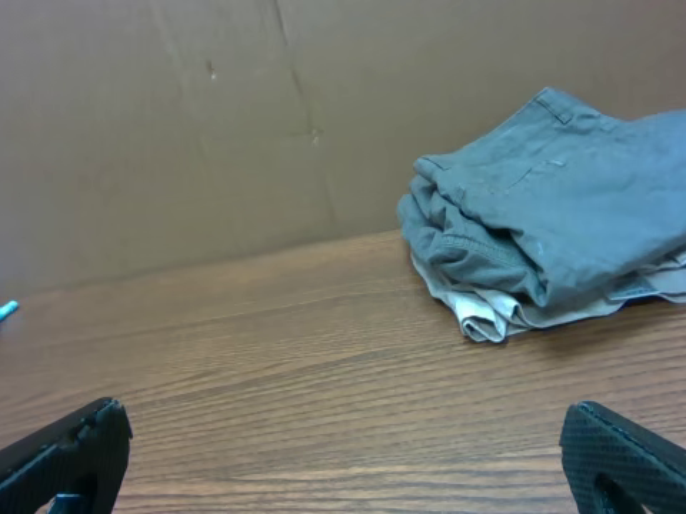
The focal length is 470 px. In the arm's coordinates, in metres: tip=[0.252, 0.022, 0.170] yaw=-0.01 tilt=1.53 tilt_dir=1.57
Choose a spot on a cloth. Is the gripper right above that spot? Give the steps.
Cloth: pixel (563, 202)
Spot straight below the gripper: below the image
Offset right in the image ≈ 0.166 m
Offset up in the image ≈ 0.301 m
Image right, in the arm's axes = (cos(yaw), sin(yaw)) = (cos(-0.01), sin(-0.01)) = (1.000, -0.010)
Image up, in the arm's axes = (-sin(yaw), cos(yaw)) = (0.010, 1.000)
Move = offset right × image right + offset up × image up = 0.166 × (1.000, -0.010) + 0.301 × (0.010, 1.000) = (0.169, 0.299) m
Goal = tip + move = (0.252, 0.022) + (0.169, 0.299) = (0.421, 0.321) m
Length of the move = √(0.169² + 0.299²) = 0.343 m
Lined up (within 0.02 m)? 0.343 ≥ 0.02, so no
